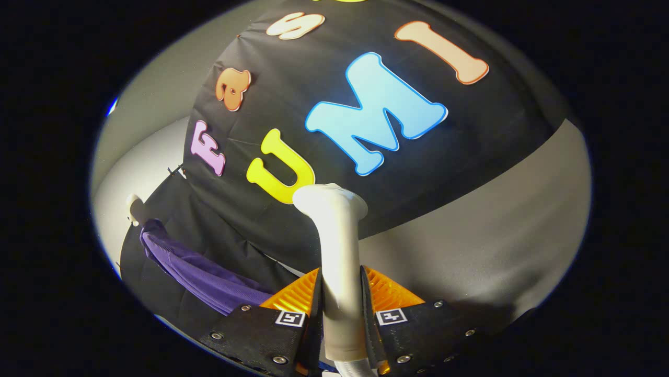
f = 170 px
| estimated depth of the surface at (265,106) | 0.482 metres |
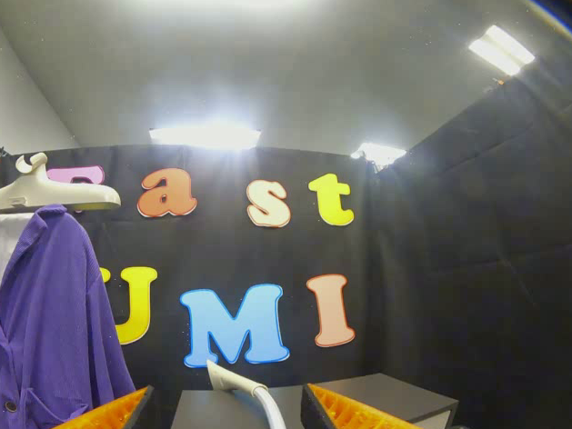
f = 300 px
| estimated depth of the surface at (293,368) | 0.862 metres |
